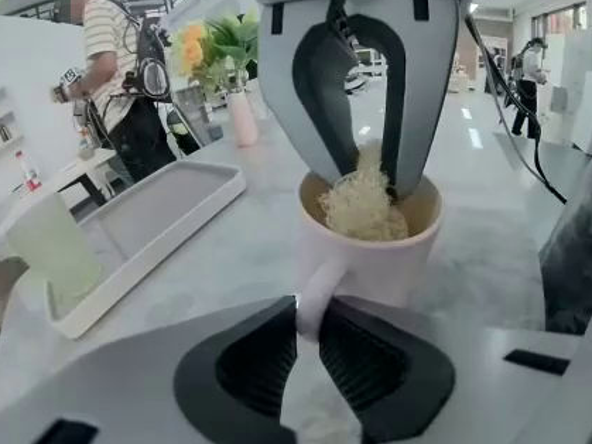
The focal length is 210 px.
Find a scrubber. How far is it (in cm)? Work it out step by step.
Location: (360, 205)
Edge pixels: (324, 215), (386, 191)
Apparent span = √((386 - 324)² + (215 - 191)²) = 66 px
Physical span ≈ 3.0 cm
Depth = focal length × physical span / apparent span = 210 × 3.0 / 66 = 9.5 cm
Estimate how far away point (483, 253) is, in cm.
15.7
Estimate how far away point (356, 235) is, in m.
0.092
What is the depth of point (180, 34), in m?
0.314
